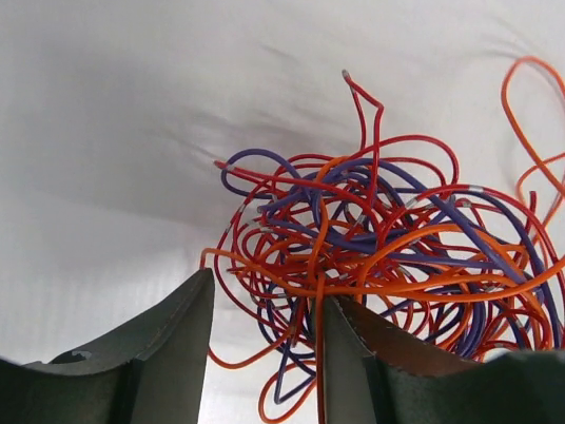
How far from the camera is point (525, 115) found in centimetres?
19.0

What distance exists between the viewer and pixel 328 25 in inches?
5.96

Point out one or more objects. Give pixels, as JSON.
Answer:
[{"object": "knot", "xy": [388, 246]}]

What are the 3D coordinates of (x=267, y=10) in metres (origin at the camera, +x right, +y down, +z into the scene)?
(-0.006, -0.070, 0.143)

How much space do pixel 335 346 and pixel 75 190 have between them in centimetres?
10.5

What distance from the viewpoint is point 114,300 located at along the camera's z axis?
15.4 centimetres

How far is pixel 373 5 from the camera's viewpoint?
155 millimetres

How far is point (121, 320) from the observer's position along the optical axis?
15.7 centimetres

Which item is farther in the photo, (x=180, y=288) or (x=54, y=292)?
(x=54, y=292)

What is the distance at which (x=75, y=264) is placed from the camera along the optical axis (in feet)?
0.477

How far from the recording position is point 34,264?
0.462ft

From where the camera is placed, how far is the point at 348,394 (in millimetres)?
80

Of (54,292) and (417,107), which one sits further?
(417,107)

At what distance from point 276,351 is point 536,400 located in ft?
0.535

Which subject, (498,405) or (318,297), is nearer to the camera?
(498,405)

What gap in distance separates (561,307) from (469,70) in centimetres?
15.2

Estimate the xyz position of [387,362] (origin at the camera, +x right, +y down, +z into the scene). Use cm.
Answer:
(1.7, 2.5, 6.6)

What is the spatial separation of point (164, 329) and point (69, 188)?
0.080 metres
